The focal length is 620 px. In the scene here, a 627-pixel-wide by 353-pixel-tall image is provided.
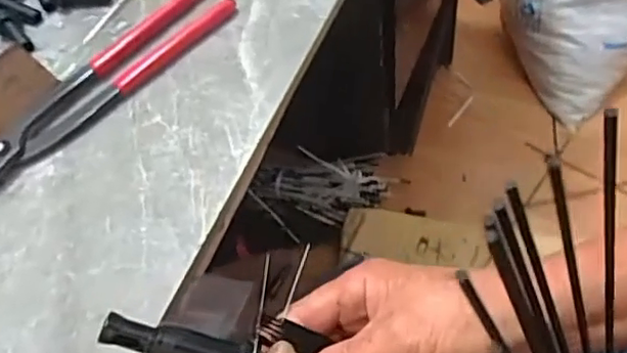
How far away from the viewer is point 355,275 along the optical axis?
0.307 meters

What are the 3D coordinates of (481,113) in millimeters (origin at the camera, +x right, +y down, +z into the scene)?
(365, -137, 1309)

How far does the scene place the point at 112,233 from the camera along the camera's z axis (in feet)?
1.251

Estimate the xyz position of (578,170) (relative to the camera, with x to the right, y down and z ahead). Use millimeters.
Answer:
(541, -12, 1218)

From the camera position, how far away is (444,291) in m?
0.283

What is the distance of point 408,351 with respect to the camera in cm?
27.2

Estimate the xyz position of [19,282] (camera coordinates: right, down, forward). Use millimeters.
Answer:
(-164, 60, 376)

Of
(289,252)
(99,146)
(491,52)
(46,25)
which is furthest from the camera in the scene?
(491,52)

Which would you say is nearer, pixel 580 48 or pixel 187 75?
pixel 187 75

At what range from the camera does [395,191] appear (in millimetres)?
1202

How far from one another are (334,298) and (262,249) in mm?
934

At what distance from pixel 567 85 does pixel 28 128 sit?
3.595 ft

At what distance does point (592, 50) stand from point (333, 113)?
22.82 inches

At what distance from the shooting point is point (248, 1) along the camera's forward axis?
0.460 m

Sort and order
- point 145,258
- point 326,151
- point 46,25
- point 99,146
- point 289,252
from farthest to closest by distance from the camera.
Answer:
point 289,252, point 326,151, point 46,25, point 99,146, point 145,258

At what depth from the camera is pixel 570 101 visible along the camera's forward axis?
1.253 meters

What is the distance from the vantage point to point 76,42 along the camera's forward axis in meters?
0.463

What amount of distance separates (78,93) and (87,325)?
15.7 centimetres

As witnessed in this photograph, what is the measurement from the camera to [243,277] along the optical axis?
3.859 feet

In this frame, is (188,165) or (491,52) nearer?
(188,165)

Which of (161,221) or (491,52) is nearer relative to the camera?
(161,221)

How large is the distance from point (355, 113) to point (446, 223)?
0.333 metres

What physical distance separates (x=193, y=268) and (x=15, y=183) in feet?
0.425
